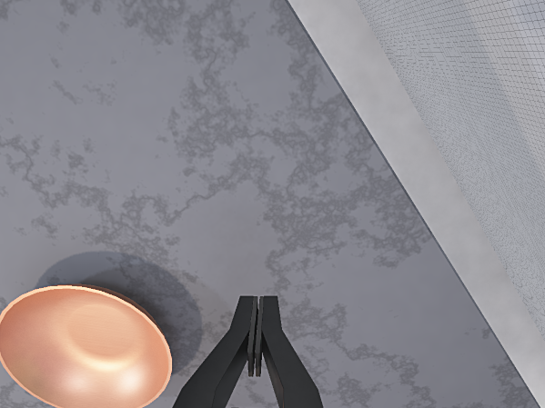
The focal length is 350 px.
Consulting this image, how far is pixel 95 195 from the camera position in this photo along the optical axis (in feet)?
1.018

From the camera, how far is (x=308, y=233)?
322 mm

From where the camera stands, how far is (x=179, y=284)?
1.134 feet

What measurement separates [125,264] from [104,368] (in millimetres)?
132

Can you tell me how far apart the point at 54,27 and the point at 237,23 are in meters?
0.132

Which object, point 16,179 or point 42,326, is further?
point 42,326

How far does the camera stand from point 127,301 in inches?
12.25

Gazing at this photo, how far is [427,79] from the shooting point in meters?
0.694

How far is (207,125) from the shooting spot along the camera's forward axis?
28.5cm

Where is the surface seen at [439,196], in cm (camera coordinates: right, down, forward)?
(47.2, -2.0, 99.7)

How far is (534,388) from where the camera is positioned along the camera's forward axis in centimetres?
128.6

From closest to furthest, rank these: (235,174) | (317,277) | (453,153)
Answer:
(235,174), (317,277), (453,153)

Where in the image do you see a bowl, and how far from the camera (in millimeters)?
(84, 349), 374 millimeters

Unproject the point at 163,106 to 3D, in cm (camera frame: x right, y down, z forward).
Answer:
(-8.6, -7.6, 28.0)

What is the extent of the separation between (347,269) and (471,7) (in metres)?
0.339

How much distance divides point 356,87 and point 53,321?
0.795 metres

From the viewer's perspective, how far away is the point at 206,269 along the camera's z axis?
0.338m

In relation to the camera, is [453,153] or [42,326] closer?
[42,326]
